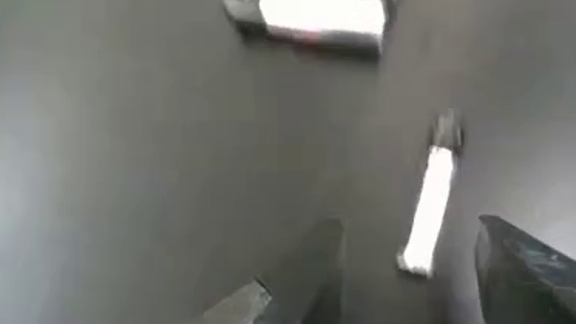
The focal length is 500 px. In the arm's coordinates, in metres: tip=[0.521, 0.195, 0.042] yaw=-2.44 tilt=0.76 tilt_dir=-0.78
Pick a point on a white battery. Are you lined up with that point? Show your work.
White battery: at (428, 213)
Where the gripper would land, going straight down: (403, 264)
Error right in the picture ≈ 0.007 m
Error up in the picture ≈ 0.013 m
Picture right, in the arm's axes = (cos(yaw), sin(yaw)) = (cos(-2.44), sin(-2.44)) = (-0.764, -0.645)
Picture up, in the arm's axes = (-sin(yaw), cos(yaw)) = (0.645, -0.764)
Move = error right * picture right + error up * picture up = 0.007 * (-0.764, -0.645) + 0.013 * (0.645, -0.764) = (0.003, -0.014) m
New position = tip + move = (0.521, 0.195) + (0.003, -0.014) = (0.524, 0.181) m
Length of the move = sqrt(0.003^2 + (-0.014)^2) = 0.014 m
Lined up (within 0.02 m)? 0.014 < 0.02, so yes
